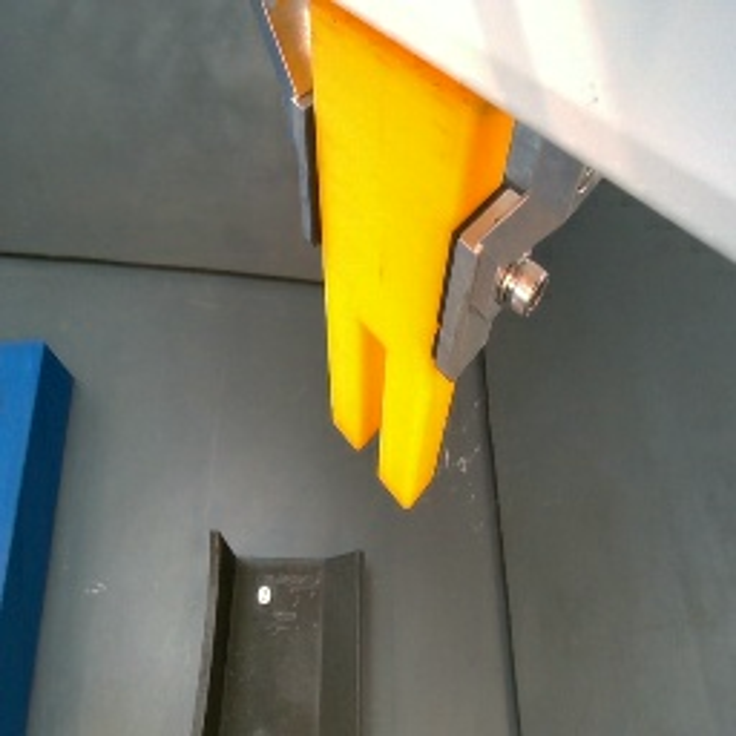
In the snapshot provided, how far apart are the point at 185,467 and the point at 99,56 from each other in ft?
0.93

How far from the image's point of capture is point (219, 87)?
40.4cm

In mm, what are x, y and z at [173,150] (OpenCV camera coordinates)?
(-173, -154, 418)

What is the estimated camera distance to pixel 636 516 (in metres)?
0.32

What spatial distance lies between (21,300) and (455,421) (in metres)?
0.42

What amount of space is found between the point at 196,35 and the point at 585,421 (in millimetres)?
411

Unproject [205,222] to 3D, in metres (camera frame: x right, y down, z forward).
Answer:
(-0.149, -0.108, 0.436)

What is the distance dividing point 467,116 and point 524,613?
1.093 feet

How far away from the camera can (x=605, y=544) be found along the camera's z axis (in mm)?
323

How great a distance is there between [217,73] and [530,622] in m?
0.44

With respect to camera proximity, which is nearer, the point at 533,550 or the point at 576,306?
the point at 533,550

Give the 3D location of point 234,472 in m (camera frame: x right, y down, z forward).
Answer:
(-0.108, 0.066, 0.388)

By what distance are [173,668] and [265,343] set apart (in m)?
0.22

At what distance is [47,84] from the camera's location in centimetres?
40.1

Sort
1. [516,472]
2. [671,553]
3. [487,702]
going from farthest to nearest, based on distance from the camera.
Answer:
[516,472] → [487,702] → [671,553]

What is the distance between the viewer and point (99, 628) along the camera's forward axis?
33.8cm

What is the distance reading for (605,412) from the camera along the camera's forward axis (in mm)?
348

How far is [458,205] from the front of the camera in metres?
0.10

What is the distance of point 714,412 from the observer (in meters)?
0.30

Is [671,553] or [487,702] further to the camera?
[487,702]

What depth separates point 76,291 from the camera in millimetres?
437

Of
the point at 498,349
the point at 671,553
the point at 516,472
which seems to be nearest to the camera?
the point at 671,553
